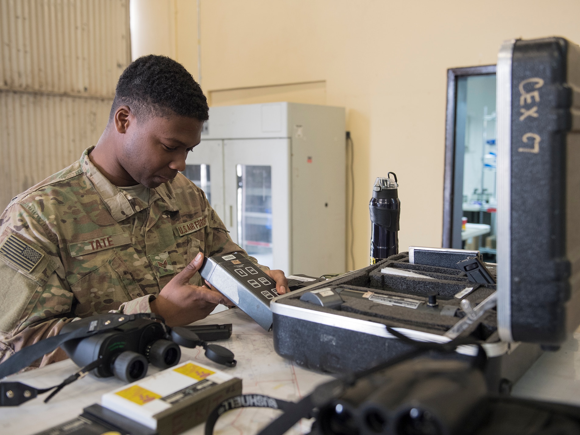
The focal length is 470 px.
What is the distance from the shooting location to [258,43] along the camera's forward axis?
398cm

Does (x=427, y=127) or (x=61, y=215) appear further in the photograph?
(x=427, y=127)

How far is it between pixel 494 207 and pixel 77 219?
4.36 metres

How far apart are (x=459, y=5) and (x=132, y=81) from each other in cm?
251

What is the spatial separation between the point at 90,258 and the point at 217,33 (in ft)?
11.3

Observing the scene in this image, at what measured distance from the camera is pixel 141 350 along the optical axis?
87 centimetres

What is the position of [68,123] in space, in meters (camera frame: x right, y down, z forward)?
(-1.84, -0.78, 3.93)

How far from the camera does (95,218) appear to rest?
1.28 meters

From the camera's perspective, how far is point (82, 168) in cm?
135

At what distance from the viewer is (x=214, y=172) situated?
354 cm

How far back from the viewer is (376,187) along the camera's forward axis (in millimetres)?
1384

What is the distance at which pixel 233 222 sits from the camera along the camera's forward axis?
139 inches

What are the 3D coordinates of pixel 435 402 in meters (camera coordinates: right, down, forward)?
(0.13, 0.17, 0.42)

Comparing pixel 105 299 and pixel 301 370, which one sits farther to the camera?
pixel 105 299

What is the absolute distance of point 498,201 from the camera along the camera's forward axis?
593mm

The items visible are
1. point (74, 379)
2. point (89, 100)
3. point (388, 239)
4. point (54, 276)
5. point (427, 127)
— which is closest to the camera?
point (74, 379)

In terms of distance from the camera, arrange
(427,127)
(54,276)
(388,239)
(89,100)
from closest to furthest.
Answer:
(54,276), (388,239), (427,127), (89,100)

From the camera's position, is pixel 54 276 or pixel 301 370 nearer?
pixel 301 370

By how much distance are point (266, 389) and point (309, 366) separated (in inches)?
3.6

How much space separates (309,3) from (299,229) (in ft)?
5.82

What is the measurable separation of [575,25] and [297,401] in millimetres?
3038

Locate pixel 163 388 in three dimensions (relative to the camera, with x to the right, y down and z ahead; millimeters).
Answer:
(-186, 251, 695)

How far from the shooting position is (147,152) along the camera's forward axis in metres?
1.28
